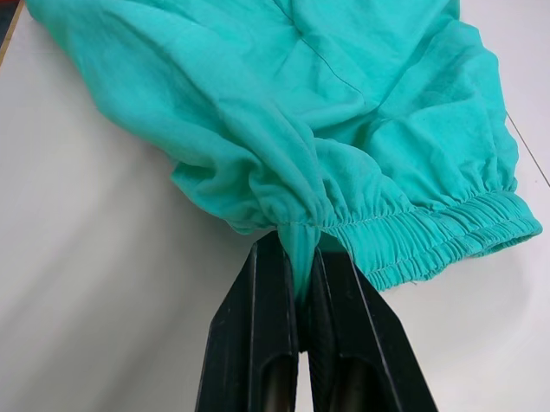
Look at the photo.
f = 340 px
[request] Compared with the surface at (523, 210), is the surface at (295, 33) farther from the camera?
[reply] Yes.
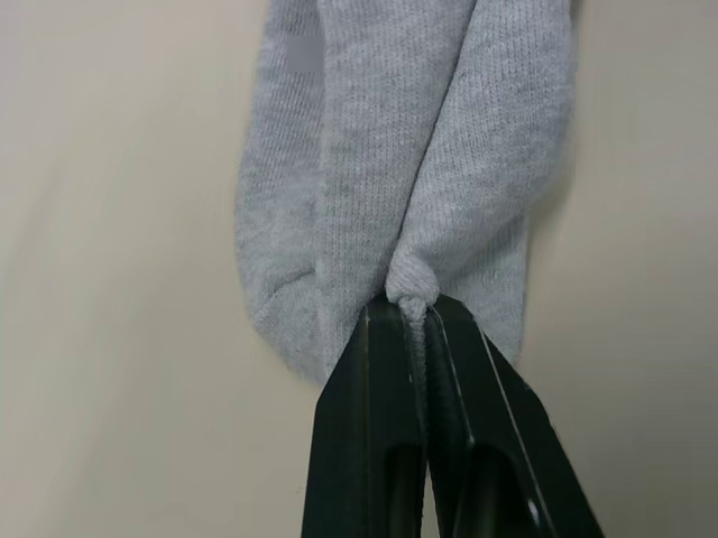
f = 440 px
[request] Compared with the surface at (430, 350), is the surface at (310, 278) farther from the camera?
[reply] Yes.
